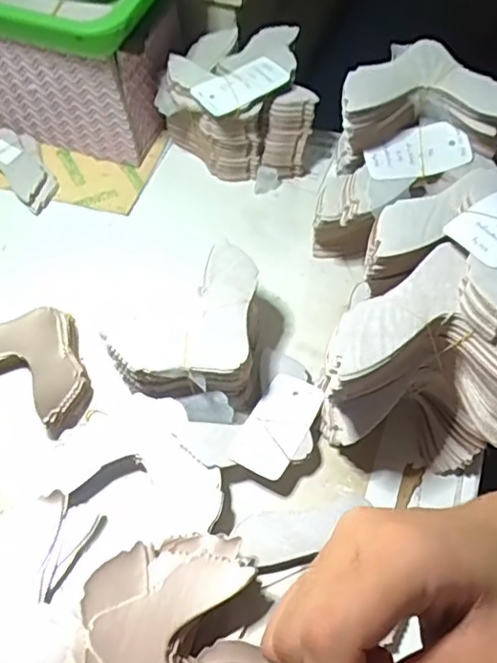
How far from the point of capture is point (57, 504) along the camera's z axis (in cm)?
49.3

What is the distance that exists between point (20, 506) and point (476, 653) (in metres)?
0.42

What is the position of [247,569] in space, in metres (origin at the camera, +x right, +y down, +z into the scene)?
(-0.001, 0.181, 0.431)

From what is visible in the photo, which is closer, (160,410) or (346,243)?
(160,410)

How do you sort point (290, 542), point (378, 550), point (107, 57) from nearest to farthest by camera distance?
point (378, 550), point (290, 542), point (107, 57)

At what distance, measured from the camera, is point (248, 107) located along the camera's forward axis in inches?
25.64

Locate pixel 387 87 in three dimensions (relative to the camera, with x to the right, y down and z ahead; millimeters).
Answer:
(126, -217, 546)

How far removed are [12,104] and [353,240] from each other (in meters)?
0.44

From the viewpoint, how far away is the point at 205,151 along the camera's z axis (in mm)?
722

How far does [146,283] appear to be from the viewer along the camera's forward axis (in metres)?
0.66

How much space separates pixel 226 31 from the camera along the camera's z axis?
0.73 m

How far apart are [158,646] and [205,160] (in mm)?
551

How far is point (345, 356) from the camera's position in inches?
15.90

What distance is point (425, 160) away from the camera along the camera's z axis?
57.9 cm

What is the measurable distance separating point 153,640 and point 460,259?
34.3 cm

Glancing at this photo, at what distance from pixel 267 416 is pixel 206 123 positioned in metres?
0.35

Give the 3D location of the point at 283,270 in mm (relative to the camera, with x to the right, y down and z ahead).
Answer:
(40, -65, 660)

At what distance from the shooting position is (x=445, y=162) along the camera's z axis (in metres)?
0.58

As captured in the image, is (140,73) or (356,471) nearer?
(356,471)

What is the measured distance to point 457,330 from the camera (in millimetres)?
417

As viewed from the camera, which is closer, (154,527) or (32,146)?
(154,527)

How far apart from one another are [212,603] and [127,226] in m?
0.44

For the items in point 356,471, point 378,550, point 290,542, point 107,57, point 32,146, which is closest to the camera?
point 378,550
